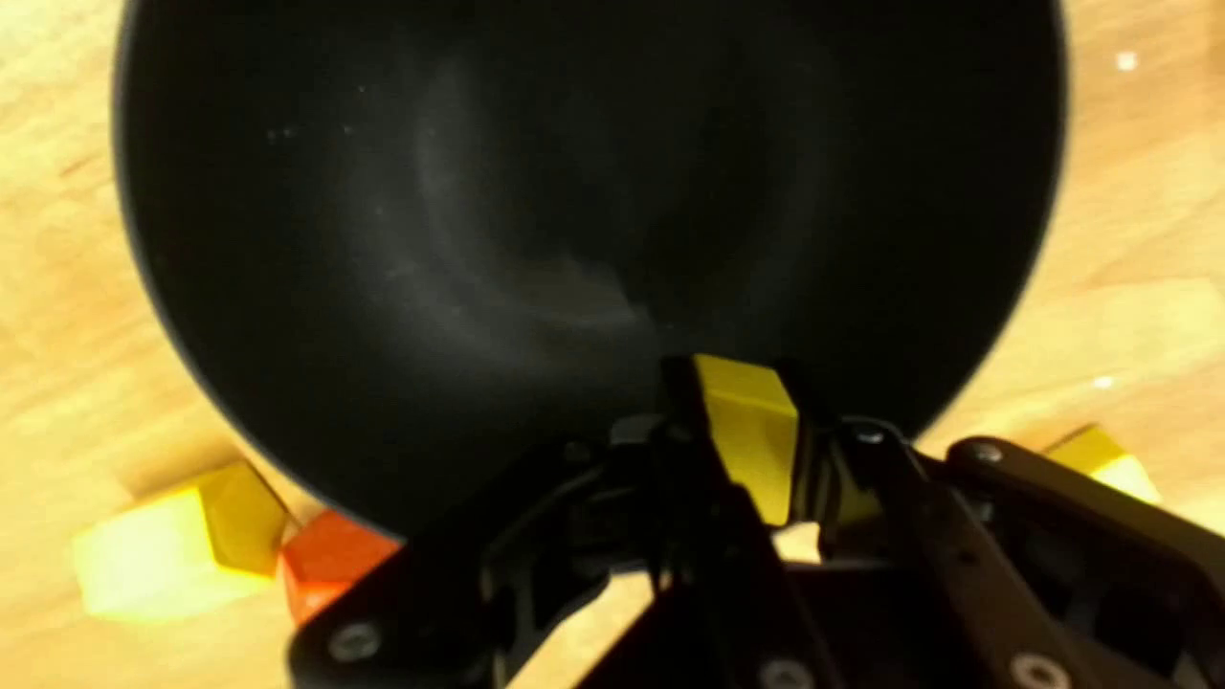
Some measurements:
(1) Grasp planning: width of the smaller-looking mustard block at pixel (176, 556) (centimeters)? Roughly is fine. Answer in JSON.
Solution: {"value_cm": 4}
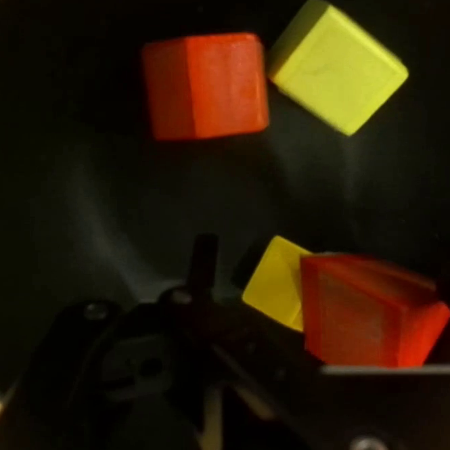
(2) Grasp planning: width of the red block at pixel (206, 81) (centimeters)? Roughly is fine. Answer in JSON.
Solution: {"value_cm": 4}
